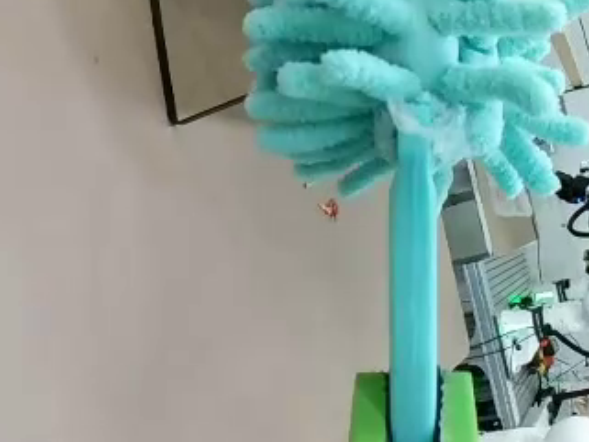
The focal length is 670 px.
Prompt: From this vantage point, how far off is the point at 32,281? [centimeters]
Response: Around 41.9 cm

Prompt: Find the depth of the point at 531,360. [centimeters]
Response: Around 234.9 cm

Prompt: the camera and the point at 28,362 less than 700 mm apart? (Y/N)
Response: Y

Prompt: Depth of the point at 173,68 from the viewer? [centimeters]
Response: Around 61.5 cm

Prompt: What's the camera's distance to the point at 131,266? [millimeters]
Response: Around 510 mm

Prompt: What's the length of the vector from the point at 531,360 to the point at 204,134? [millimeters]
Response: Around 2059 mm

